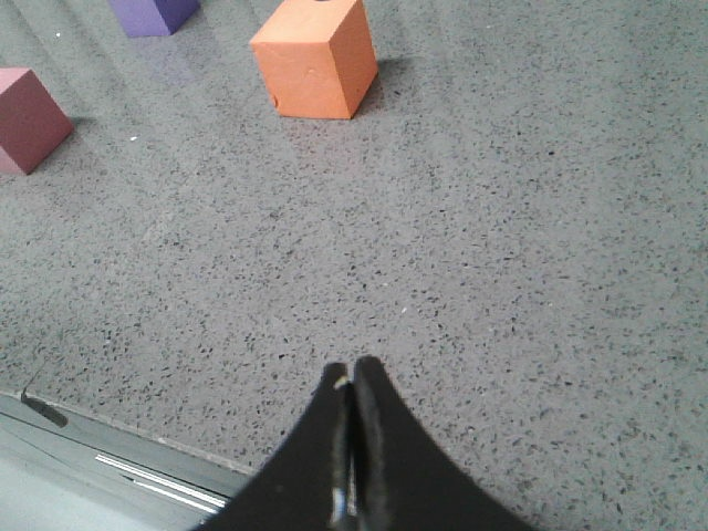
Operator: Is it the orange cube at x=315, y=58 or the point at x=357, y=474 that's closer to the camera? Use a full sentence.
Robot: Weighing the orange cube at x=315, y=58 against the point at x=357, y=474 for camera distance, the nearer is the point at x=357, y=474.
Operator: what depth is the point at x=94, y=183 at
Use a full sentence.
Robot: Seen from the camera, the point at x=94, y=183 lies at a depth of 40.5 centimeters.
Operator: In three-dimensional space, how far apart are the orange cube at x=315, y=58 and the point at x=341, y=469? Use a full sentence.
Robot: Taking depth into account, the orange cube at x=315, y=58 and the point at x=341, y=469 are 31.3 centimeters apart.
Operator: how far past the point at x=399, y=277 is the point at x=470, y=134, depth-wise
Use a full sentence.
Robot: The range offset of the point at x=470, y=134 beyond the point at x=399, y=277 is 5.7 centimeters.
